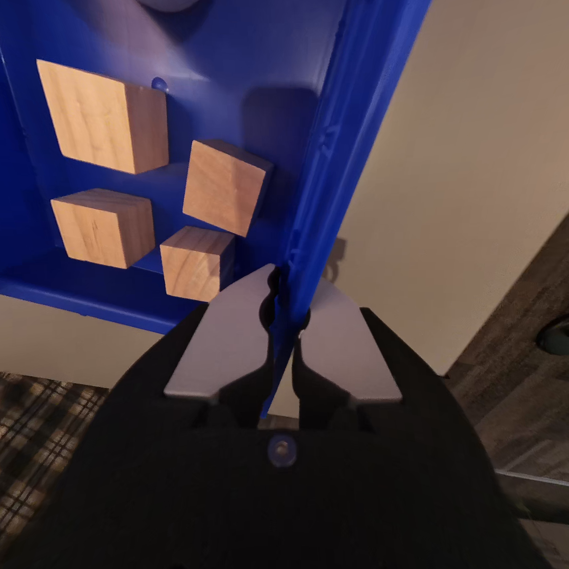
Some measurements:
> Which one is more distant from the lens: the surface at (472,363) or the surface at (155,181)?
The surface at (472,363).
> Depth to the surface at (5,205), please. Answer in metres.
0.157 m.
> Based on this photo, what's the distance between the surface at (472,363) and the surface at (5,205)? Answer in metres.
1.631 m.
